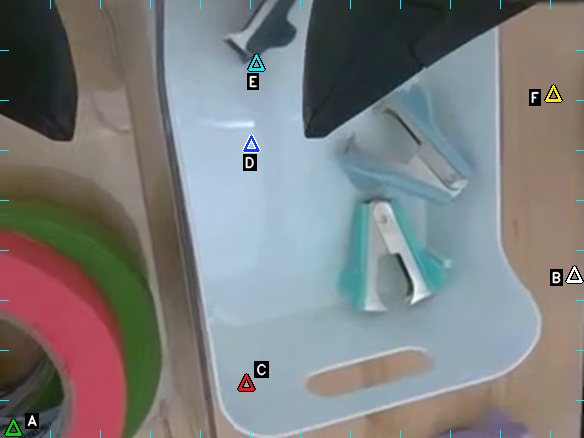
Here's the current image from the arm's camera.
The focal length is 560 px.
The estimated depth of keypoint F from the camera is 31 centimetres.
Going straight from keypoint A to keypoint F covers 31 centimetres.
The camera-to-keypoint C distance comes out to 24 centimetres.
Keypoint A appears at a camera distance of 23 centimetres.
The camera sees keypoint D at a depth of 26 centimetres.
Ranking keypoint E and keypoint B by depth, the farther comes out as keypoint B.
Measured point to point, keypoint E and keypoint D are 4 centimetres apart.
